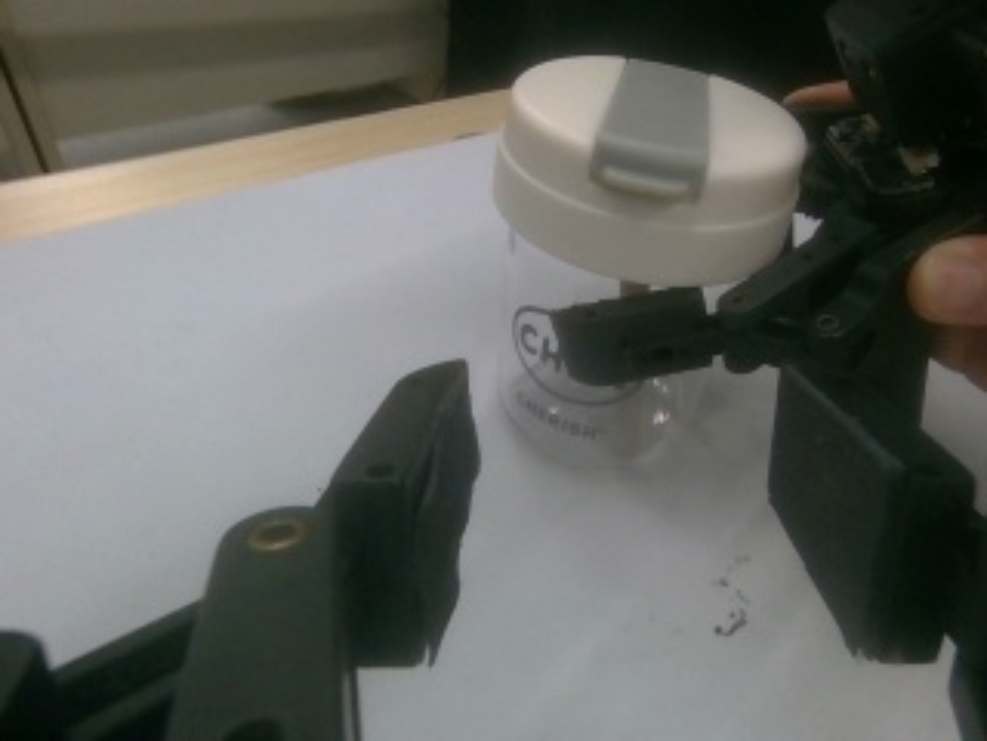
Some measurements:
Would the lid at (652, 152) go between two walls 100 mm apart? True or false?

true

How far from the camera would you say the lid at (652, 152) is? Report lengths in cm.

14.8 cm

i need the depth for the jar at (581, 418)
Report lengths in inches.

8.4 in

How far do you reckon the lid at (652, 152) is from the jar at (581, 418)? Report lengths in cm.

9.3 cm

